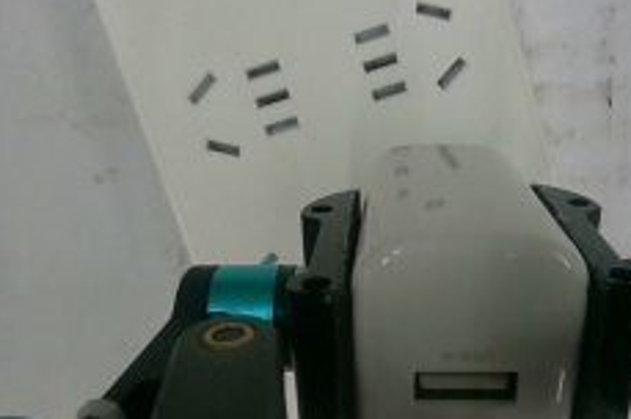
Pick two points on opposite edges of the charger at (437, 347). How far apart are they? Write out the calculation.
Actual size ≈ 3.1 cm
Edges: (357, 345), (577, 351)
Size in the image = sqrt((577 - 357)^2 + (351 - 345)^2) = 220 px
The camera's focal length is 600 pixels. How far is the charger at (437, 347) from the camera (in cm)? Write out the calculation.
Depth = focal length * actual size / size in the image = 600 * 3.1 / 220 = 8.5 cm
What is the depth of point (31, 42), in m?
0.159
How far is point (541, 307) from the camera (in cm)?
8.2
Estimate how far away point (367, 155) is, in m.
0.135
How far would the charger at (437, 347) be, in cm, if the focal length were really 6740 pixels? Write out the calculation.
Depth = focal length * actual size / size in the image = 6740 * 3.1 / 220 = 95.0 cm
